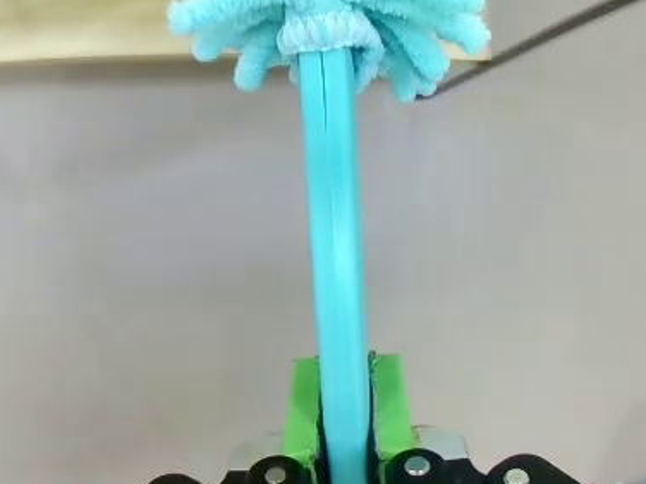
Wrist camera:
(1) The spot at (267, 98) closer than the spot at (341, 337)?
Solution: No.
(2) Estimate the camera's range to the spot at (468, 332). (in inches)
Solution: Roughly 22.0in.
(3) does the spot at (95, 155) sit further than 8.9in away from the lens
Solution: Yes.
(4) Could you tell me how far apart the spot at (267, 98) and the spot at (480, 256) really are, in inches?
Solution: Roughly 9.3in.
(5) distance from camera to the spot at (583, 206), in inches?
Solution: Roughly 22.2in.
